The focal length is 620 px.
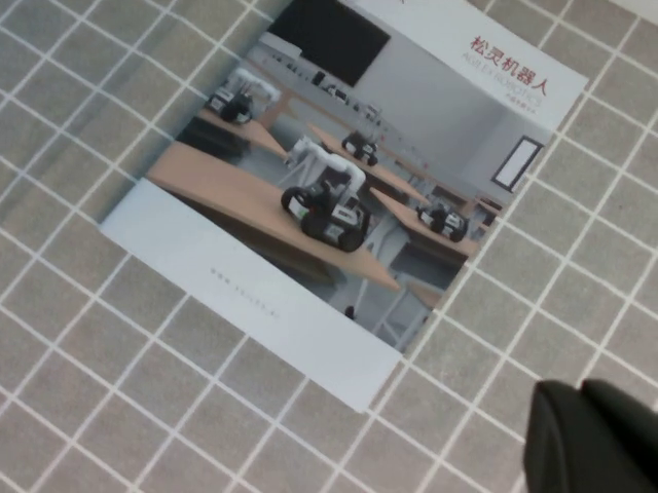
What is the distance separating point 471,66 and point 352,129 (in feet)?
0.337

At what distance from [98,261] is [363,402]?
197 millimetres

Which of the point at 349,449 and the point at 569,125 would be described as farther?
the point at 569,125

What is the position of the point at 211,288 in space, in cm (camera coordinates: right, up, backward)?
(-7.6, -1.9, -40.8)

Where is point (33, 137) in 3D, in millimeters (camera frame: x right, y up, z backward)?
(-201, 84, -431)

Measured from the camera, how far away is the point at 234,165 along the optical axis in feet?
1.391

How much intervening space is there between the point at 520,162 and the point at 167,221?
0.248m

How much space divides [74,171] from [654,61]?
1.397ft

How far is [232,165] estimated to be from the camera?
42.4 cm

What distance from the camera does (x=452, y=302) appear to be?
41.7 cm

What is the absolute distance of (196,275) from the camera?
409 millimetres

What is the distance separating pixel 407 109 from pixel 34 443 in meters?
0.328

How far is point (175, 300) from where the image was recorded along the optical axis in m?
0.410

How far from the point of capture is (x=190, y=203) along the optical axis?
417mm

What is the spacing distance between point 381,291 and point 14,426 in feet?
0.802

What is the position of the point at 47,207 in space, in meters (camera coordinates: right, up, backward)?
(-0.187, 0.035, -0.421)

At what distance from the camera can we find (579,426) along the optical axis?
0.095 m

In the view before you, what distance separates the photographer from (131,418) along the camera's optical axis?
391mm

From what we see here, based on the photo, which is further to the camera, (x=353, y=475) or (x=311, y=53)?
(x=311, y=53)

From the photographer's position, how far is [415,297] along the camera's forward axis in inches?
16.26
